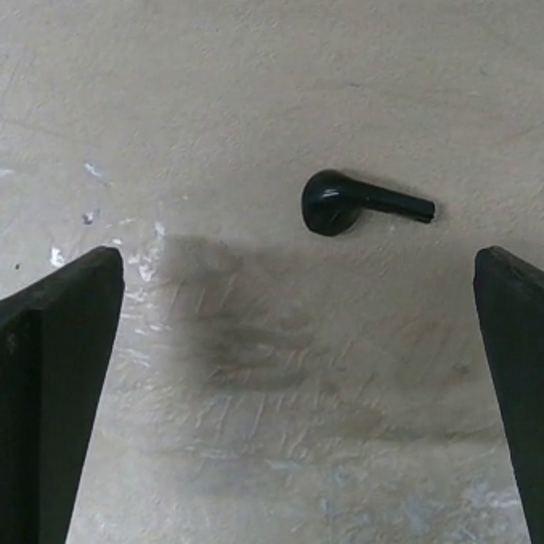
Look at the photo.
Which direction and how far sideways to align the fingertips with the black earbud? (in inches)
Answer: Right: 0.4 in.
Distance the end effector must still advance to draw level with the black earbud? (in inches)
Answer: 0.6 in.
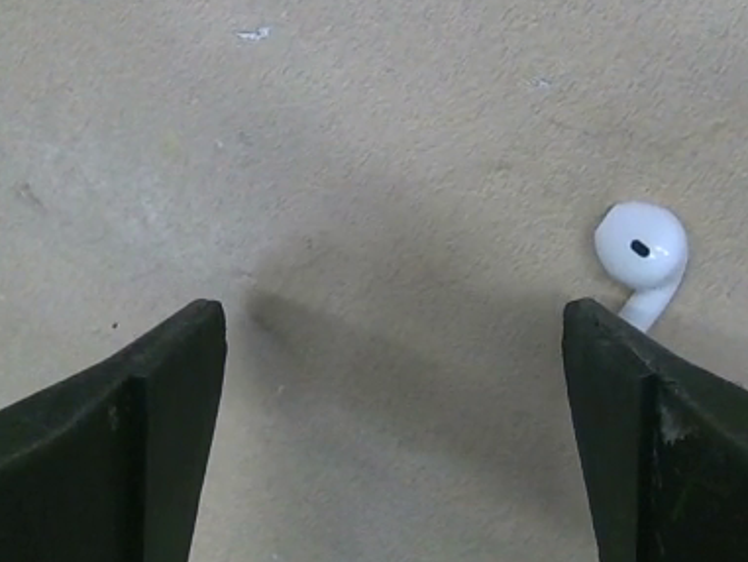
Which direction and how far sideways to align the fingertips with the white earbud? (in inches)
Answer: Right: 1.8 in.
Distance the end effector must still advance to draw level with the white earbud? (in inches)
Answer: 0.2 in.
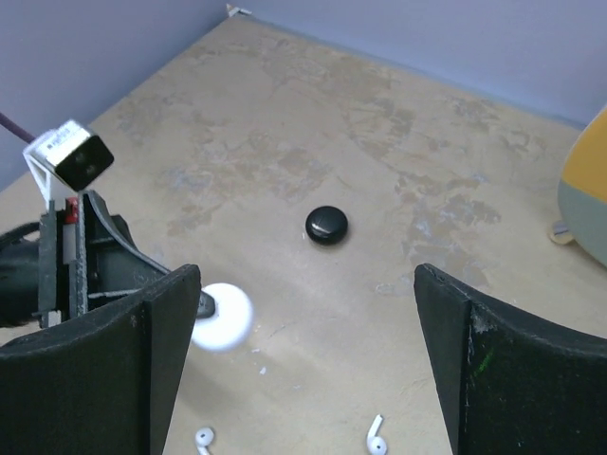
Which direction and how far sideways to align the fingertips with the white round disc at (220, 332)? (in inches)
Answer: Left: 2.4 in.
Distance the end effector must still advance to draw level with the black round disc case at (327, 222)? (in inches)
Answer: 7.6 in.
